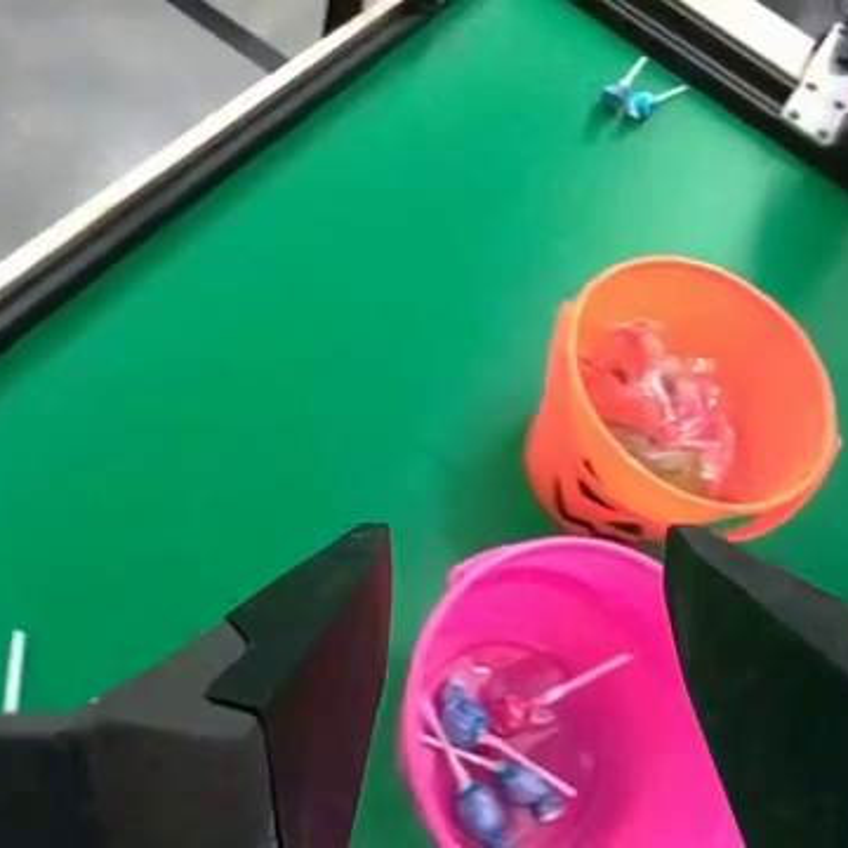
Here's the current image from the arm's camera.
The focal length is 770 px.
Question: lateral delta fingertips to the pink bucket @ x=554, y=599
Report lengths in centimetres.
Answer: I'd say 3.0 centimetres to the right.

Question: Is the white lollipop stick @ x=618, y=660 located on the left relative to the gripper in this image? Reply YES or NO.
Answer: NO.

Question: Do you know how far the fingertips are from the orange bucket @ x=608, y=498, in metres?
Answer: I estimate 0.280 metres.

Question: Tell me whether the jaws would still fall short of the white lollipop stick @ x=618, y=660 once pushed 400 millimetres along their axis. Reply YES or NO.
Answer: NO.

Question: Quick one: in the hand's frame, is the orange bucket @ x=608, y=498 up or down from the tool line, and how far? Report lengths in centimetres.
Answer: The TCP, moving up or down in the tool frame to center on the orange bucket @ x=608, y=498, needs to go 10.7 centimetres down.

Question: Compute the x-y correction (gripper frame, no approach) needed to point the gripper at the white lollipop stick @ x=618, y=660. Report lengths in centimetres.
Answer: Move the gripper 6.3 centimetres to the right and 18.0 centimetres down.

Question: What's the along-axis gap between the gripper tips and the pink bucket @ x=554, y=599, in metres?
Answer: Something like 0.216 metres.

